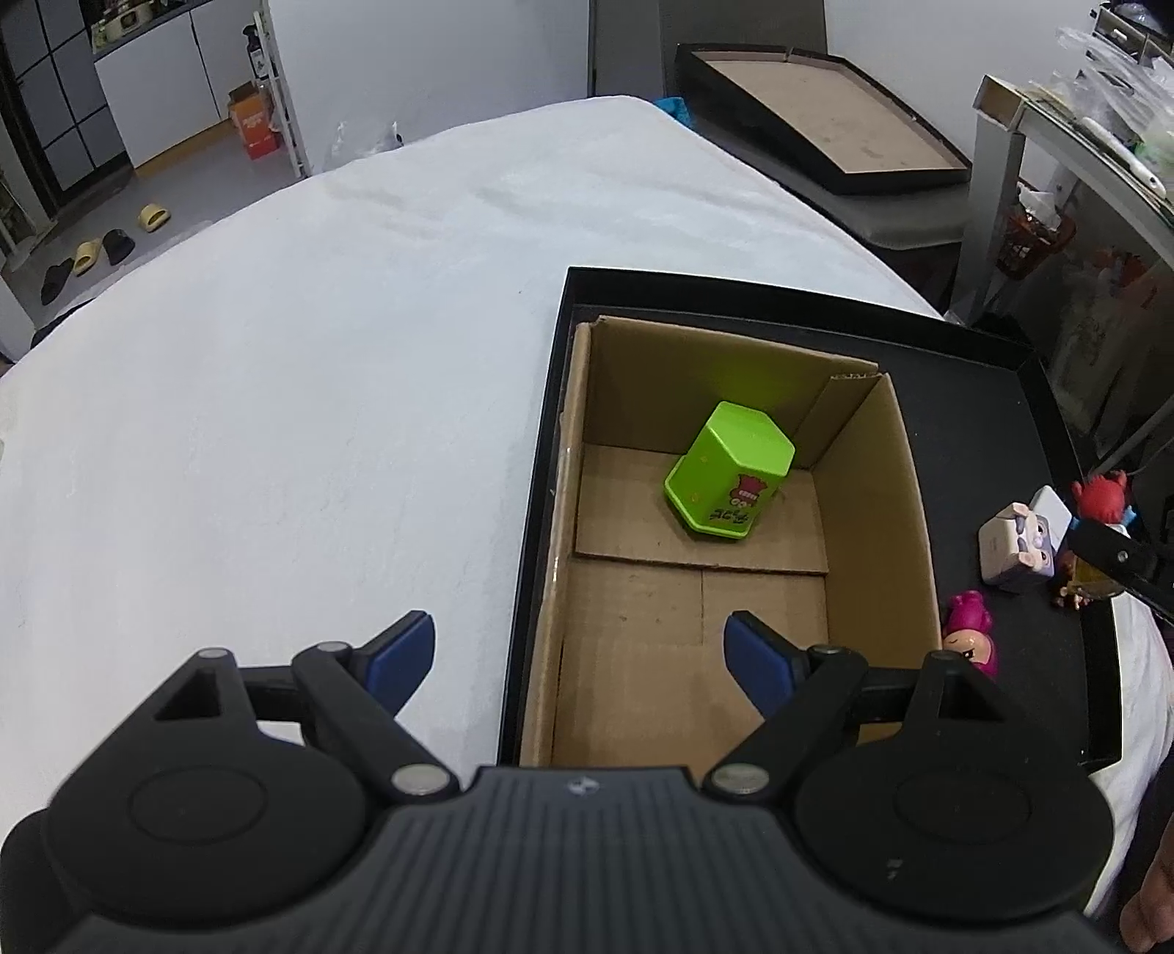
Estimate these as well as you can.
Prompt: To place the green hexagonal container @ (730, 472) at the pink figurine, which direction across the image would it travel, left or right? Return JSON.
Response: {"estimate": "right"}

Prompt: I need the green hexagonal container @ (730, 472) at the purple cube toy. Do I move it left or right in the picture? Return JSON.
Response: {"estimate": "right"}

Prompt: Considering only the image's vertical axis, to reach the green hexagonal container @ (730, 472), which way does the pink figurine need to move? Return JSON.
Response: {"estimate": "up"}

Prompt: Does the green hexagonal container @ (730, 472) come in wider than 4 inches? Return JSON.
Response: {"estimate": false}

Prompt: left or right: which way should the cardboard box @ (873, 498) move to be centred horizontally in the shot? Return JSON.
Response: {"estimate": "left"}

